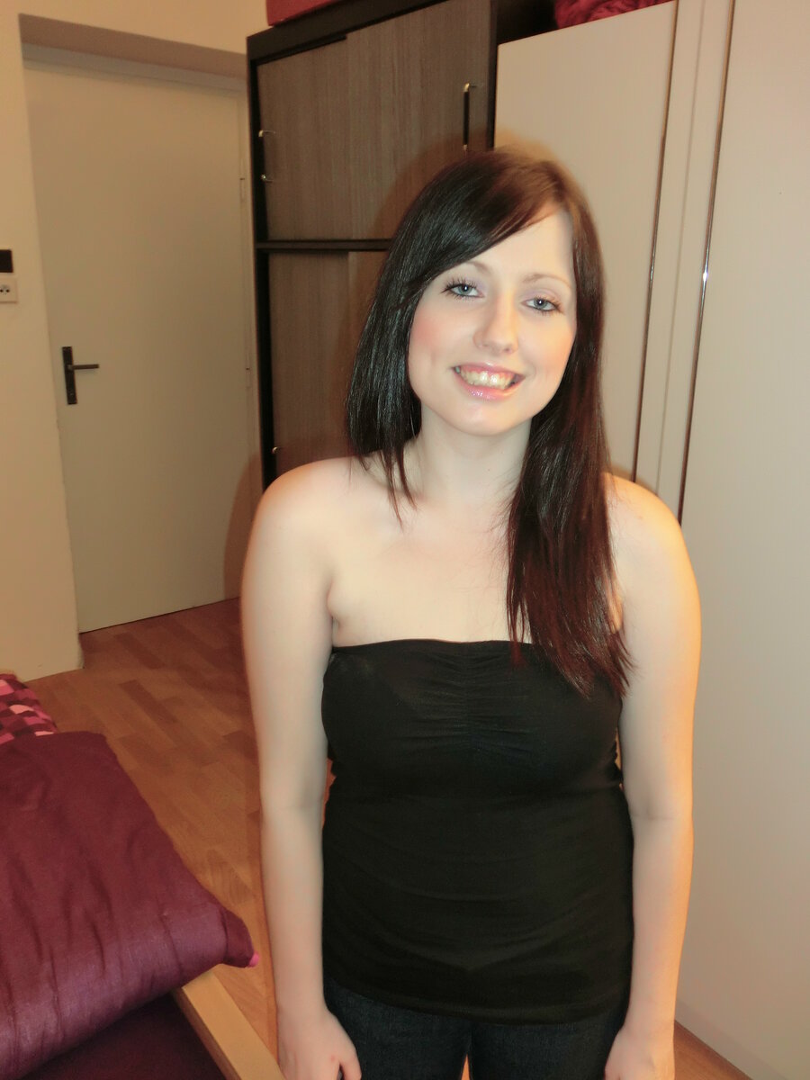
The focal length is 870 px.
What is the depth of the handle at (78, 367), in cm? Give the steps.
Opposite edges: (70, 346), (70, 406)
Physical size ≈ 22.9 cm
Size in pixels = 406 − 346 = 60 px
Depth = focal length × physical size ÷ size in pixels = 870 × 22.9 ÷ 60 = 332.1 cm
